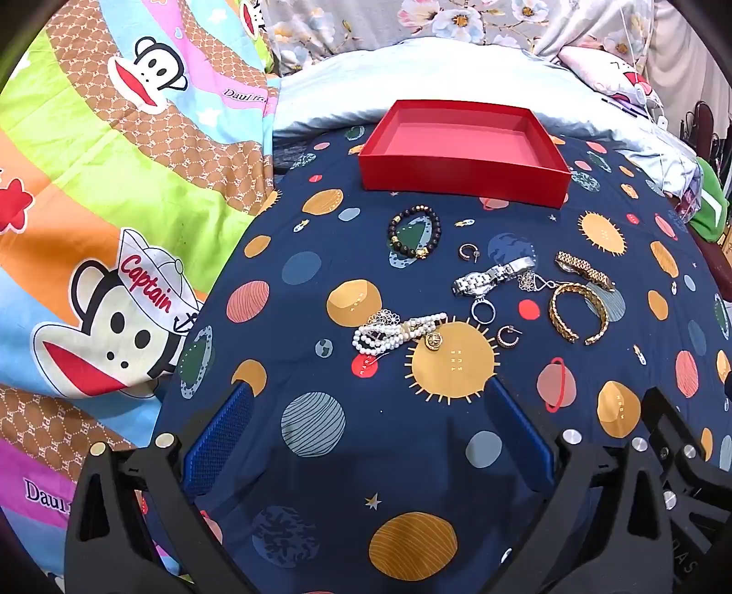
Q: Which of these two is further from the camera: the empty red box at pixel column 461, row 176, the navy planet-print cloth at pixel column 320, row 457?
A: It would be the empty red box.
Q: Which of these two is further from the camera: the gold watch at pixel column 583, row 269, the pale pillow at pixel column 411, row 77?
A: It would be the pale pillow.
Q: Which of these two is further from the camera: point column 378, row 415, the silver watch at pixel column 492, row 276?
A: It would be the silver watch at pixel column 492, row 276.
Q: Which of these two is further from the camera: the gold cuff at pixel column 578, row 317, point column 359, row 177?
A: It would be point column 359, row 177.
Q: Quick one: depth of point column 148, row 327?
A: About 25.1 centimetres from the camera.
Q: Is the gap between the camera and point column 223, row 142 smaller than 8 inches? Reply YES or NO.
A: NO.
